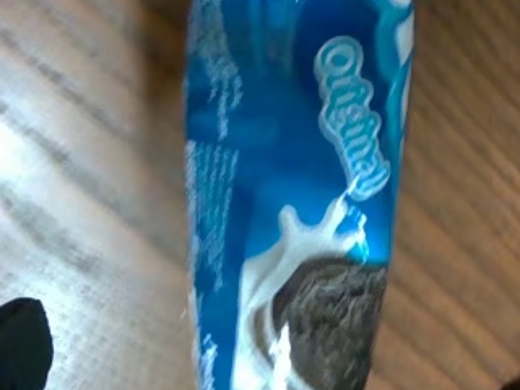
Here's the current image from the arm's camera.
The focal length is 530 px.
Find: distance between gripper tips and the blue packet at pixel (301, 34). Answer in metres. The gap is 0.054 metres.
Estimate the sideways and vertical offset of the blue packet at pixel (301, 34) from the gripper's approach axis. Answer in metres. It's 0.003 metres to the right and 0.047 metres up.
